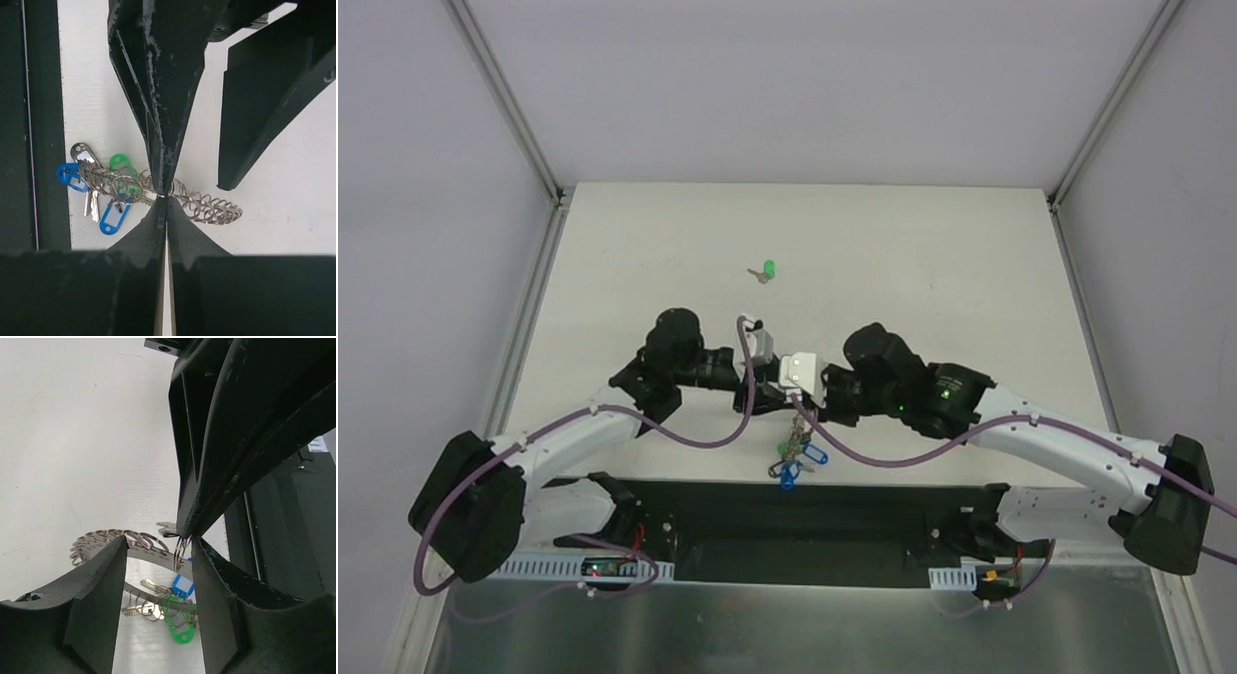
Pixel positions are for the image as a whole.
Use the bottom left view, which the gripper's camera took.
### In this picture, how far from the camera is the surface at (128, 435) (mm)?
409

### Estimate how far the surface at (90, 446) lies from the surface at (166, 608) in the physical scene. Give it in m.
0.239

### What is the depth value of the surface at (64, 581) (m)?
0.087

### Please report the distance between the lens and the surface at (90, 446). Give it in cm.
39.5

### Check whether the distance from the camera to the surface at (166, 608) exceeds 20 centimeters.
yes

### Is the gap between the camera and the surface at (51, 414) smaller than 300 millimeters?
no

